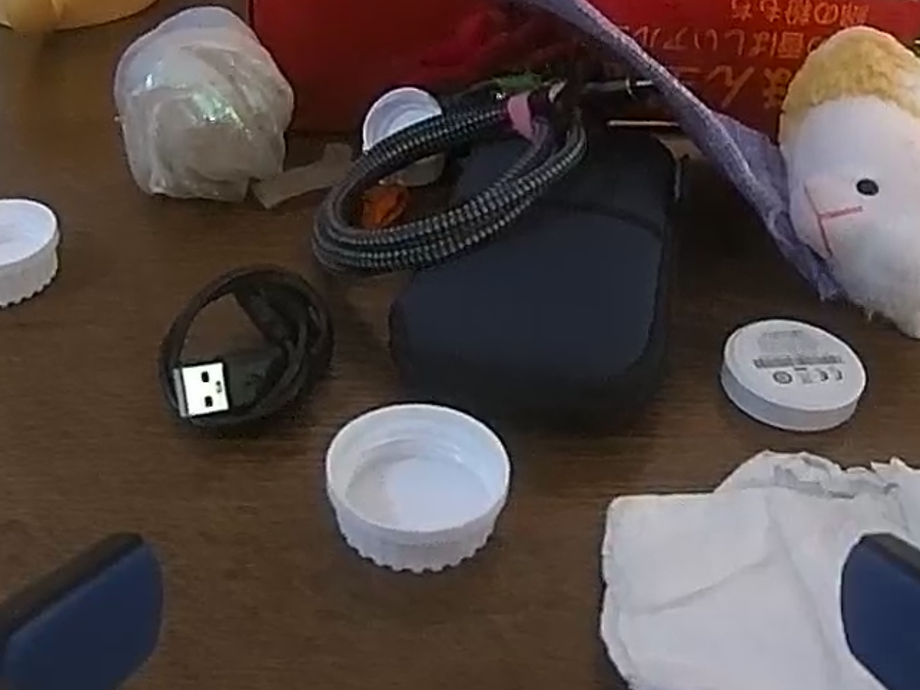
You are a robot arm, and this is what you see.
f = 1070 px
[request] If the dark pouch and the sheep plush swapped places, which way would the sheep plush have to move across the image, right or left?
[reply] left
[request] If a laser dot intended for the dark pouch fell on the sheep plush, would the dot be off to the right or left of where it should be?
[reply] right
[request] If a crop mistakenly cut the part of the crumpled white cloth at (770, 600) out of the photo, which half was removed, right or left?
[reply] right
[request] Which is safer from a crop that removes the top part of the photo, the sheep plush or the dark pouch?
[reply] the dark pouch
